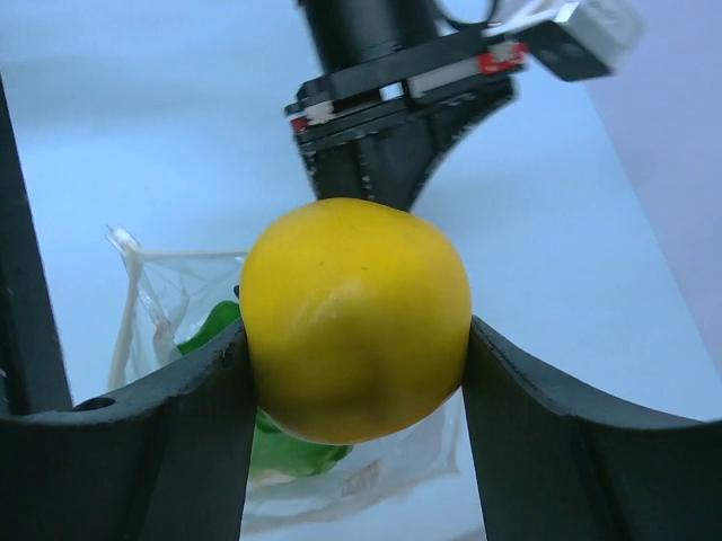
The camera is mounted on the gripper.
### I need the actual distance from the round yellow fruit at x=355, y=316 to pixel x=545, y=118, not the on-screen one.
a. 97.4 cm b. 34.8 cm c. 58.2 cm
c.

### Tell me the distance from the viewpoint to pixel x=234, y=437.
a. 10.8 cm b. 6.8 cm
a.

### what depth is the round yellow fruit at x=355, y=316 at
a. 16.3 cm b. 10.5 cm
b.

### Estimate depth: pixel x=27, y=135.
a. 82.9 cm b. 41.2 cm
b.

### camera to pixel x=52, y=46 longer than camera to pixel x=626, y=239?
a. No b. Yes
a.

